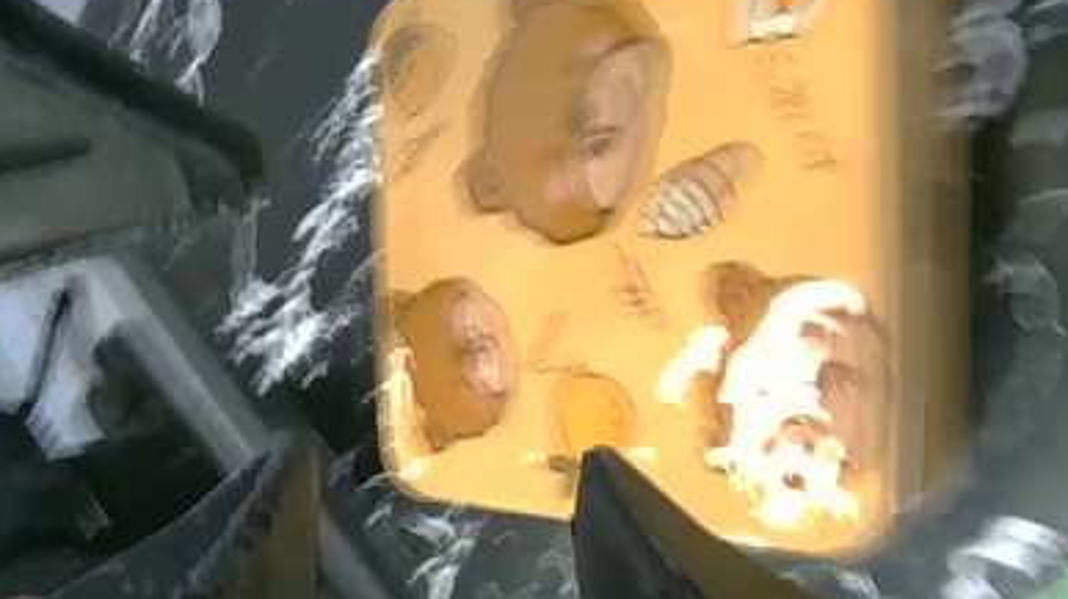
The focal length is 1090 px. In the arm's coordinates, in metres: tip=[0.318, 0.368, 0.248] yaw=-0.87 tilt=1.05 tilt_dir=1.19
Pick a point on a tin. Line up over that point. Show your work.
Tin: at (660, 233)
Spot straight below the gripper: (875, 395)
Error right in the image ≈ -0.061 m
Error up in the image ≈ 0.047 m
Image right, in the arm's axes = (cos(yaw), sin(yaw)) = (cos(-0.87), sin(-0.87)) = (0.645, -0.764)
Image up, in the arm's axes = (-sin(yaw), cos(yaw)) = (0.764, 0.645)
Move = error right * image right + error up * image up = -0.061 * (0.645, -0.764) + 0.047 * (0.764, 0.645) = (-0.003, 0.077) m
Goal = tip + move = (0.318, 0.368) + (-0.003, 0.077) = (0.315, 0.445) m
Distance to move = sqrt((-0.003)^2 + 0.077^2) = 0.077 m
Lined up to begin with (within 0.02 m)? 0.077 >= 0.02, so no
